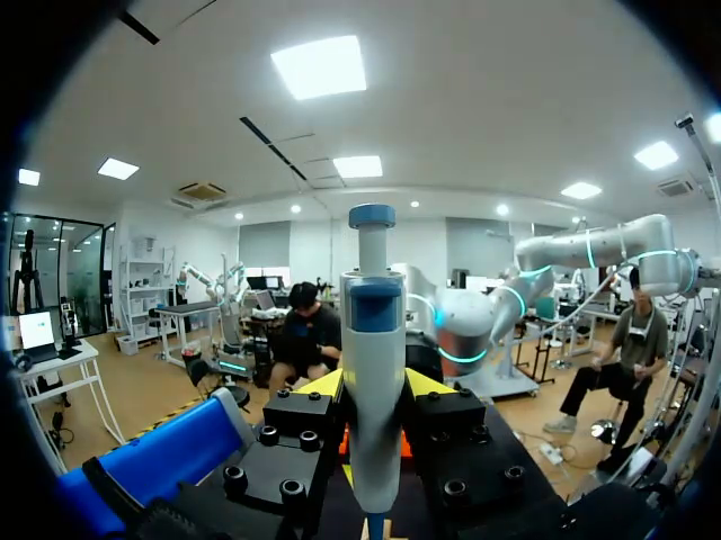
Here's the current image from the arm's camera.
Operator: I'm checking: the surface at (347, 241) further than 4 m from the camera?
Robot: Yes.
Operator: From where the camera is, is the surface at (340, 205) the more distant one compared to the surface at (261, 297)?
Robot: Yes.
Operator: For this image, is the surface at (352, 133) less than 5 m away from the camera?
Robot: Yes.
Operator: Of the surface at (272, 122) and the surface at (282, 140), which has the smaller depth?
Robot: The surface at (272, 122).
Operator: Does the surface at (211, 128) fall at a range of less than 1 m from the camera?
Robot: No.
